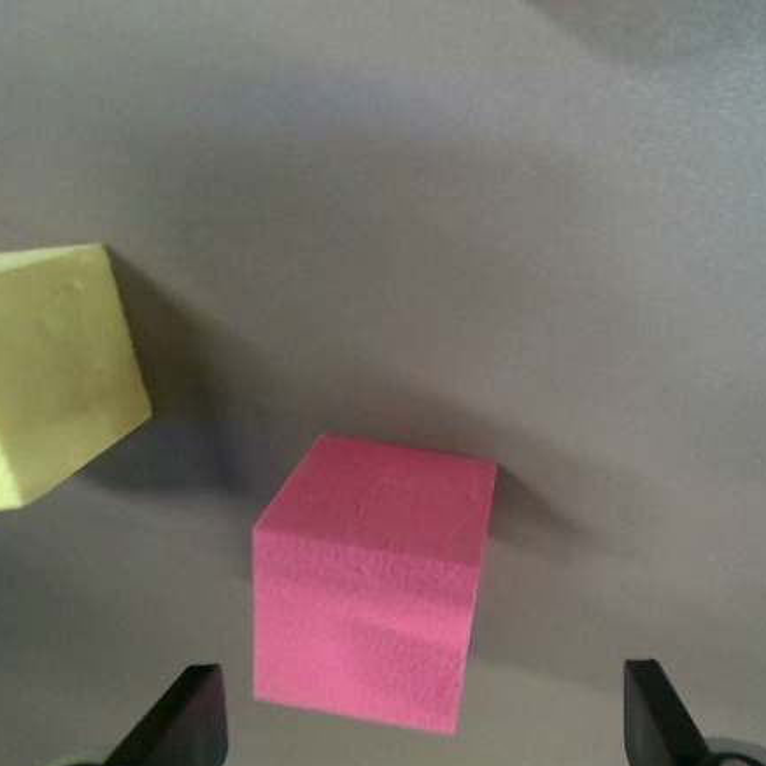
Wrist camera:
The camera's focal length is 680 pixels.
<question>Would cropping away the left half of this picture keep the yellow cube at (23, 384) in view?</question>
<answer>No</answer>
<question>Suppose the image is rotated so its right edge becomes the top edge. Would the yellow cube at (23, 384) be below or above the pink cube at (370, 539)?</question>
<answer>Below</answer>
